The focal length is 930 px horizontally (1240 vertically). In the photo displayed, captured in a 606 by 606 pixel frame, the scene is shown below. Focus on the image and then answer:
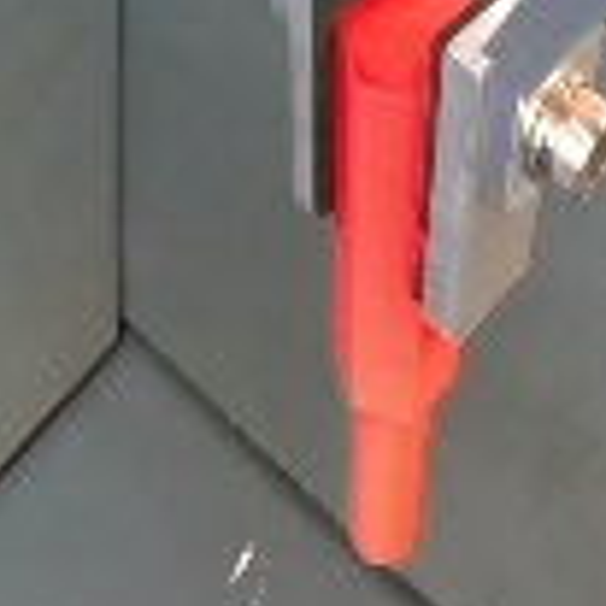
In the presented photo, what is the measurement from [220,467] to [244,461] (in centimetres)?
1.2

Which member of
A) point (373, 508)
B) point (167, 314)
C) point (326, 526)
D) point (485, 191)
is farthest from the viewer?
point (167, 314)

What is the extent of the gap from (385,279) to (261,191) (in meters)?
0.31

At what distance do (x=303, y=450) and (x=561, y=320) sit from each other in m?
0.13

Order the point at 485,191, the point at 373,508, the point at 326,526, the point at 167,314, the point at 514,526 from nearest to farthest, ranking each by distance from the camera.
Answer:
the point at 485,191, the point at 373,508, the point at 514,526, the point at 326,526, the point at 167,314

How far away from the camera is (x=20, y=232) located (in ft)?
1.53

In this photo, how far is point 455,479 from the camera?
40.2 centimetres

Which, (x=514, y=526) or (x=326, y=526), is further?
(x=326, y=526)

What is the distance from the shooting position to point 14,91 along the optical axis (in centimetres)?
47.0

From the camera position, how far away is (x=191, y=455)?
1.511 ft

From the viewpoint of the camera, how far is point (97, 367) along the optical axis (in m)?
0.49

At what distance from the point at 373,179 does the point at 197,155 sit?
0.34 metres

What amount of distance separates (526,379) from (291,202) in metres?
0.13

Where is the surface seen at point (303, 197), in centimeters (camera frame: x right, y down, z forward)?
(0.0, -1.3, 15.2)

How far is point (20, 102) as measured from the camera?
0.47 meters

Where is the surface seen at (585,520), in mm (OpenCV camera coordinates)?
(117, 68, 373)

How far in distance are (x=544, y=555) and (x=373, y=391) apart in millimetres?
245

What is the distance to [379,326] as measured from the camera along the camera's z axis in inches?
6.08

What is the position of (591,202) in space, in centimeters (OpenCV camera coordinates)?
(11.9, -3.1, 37.7)

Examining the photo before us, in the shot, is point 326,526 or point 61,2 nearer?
point 326,526

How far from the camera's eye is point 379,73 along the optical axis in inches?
5.21

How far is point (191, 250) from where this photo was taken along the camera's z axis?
47.7 centimetres
